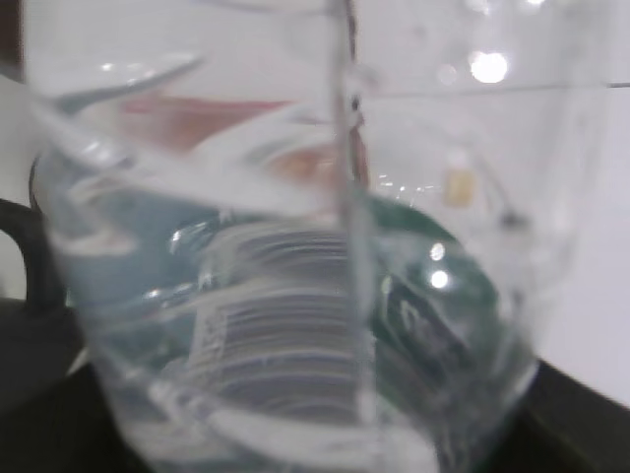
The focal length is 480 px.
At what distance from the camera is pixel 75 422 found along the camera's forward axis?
0.064m

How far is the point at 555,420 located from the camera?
0.063 metres

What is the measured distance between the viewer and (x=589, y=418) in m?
0.063

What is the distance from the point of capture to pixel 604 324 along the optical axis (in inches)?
11.83

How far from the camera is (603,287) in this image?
306 mm

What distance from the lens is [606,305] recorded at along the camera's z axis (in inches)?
11.92

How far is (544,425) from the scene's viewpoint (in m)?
0.062

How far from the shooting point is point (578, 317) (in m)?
0.304
